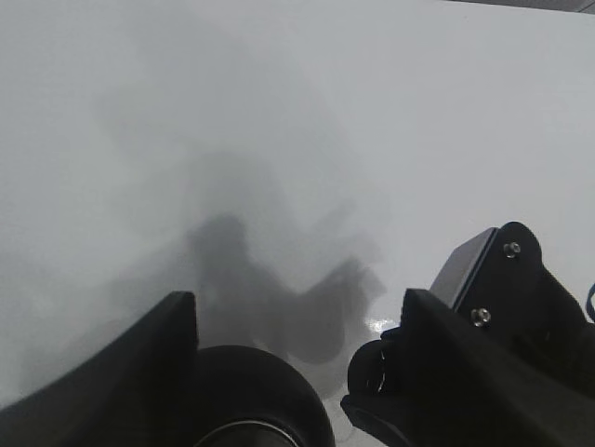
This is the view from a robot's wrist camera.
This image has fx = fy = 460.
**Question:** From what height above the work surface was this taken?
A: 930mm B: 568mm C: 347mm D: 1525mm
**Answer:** C

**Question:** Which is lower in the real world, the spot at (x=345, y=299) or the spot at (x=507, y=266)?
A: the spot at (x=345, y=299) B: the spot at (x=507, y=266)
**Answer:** A

